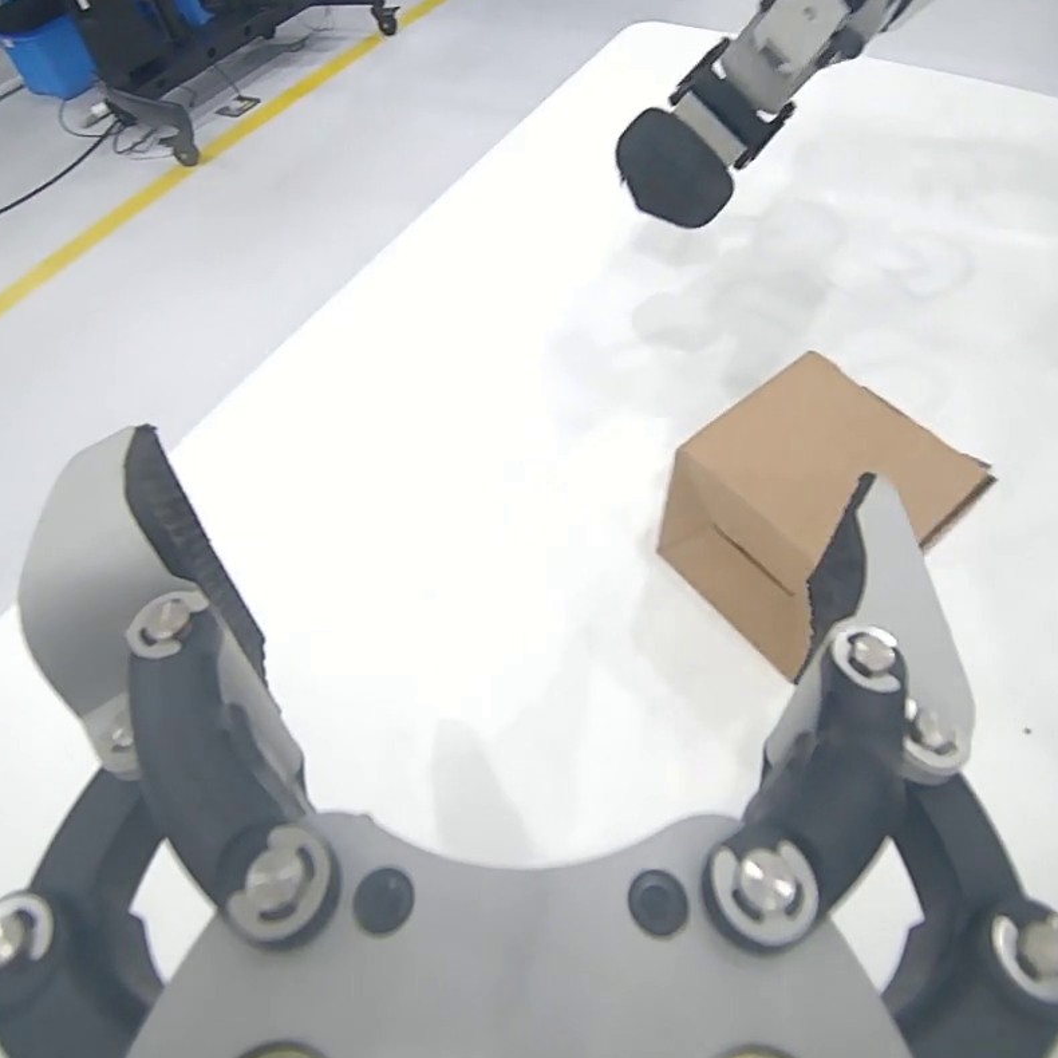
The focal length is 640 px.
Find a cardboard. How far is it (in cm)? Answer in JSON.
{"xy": [761, 490], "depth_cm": 22.9}
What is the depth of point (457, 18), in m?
2.377
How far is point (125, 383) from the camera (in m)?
1.324
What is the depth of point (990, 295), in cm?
39.3
